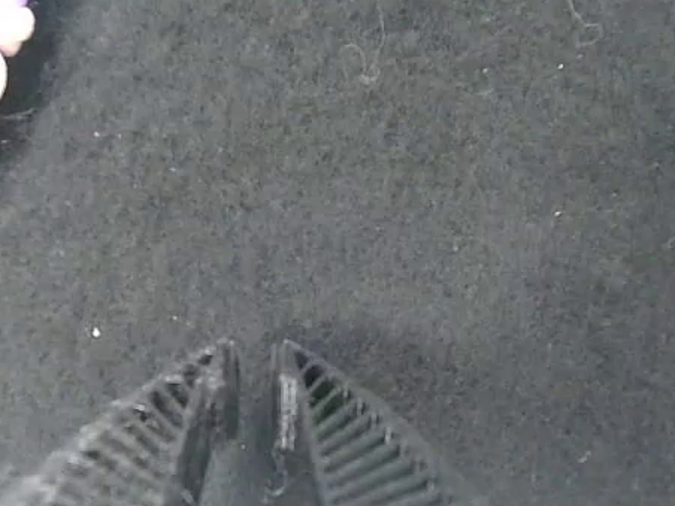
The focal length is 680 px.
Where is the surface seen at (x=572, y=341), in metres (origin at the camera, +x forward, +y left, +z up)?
(0.155, -0.051, -0.019)

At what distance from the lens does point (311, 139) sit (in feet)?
0.511

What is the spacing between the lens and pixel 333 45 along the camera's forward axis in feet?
0.517

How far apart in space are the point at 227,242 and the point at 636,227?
0.091 m

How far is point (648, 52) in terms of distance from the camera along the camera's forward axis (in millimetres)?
161

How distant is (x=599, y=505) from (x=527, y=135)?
82 mm

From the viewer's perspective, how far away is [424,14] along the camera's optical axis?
0.523 ft

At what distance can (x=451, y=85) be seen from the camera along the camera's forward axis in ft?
0.519

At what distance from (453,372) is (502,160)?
49 mm

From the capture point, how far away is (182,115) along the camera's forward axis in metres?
0.155

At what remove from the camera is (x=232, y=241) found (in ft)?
0.502

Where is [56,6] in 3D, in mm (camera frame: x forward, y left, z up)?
(155, 66, 58)

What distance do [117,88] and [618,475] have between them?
5.56 inches

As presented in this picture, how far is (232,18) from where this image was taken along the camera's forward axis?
0.156m

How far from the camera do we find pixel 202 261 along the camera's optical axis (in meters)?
0.153

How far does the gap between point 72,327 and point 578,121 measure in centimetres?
12.3

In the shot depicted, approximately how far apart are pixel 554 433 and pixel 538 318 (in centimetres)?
2.5

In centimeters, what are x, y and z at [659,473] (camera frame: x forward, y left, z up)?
(15.3, -6.9, -4.8)
